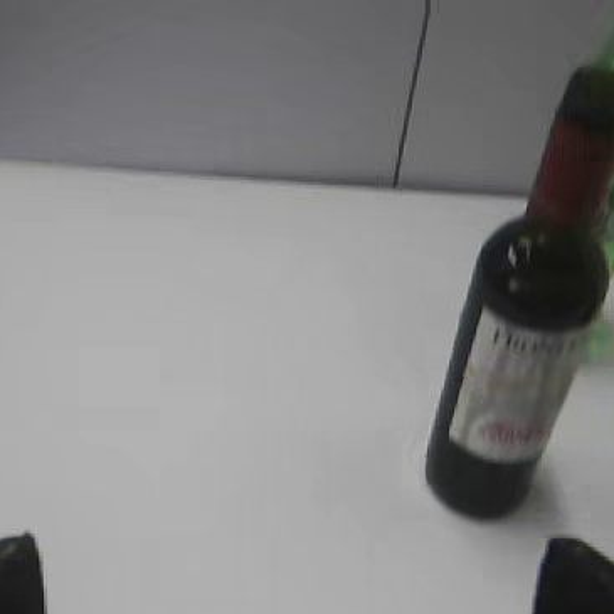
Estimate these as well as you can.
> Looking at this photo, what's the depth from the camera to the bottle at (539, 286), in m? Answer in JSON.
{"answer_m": 0.362}
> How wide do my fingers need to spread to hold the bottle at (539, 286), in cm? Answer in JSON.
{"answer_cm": 5.6}
